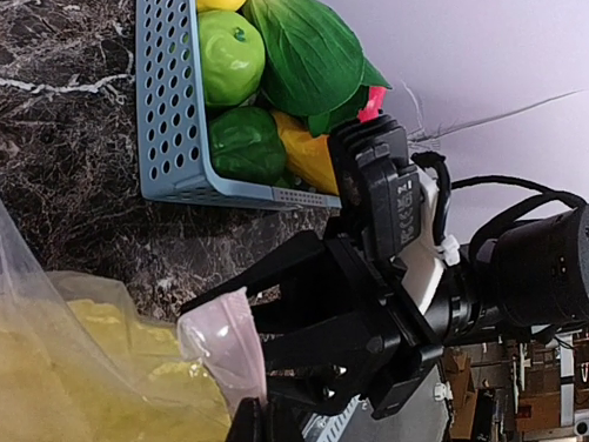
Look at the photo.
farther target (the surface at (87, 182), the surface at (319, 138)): surface at (319, 138)
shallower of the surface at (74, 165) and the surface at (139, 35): surface at (74, 165)
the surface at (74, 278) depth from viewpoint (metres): 0.229
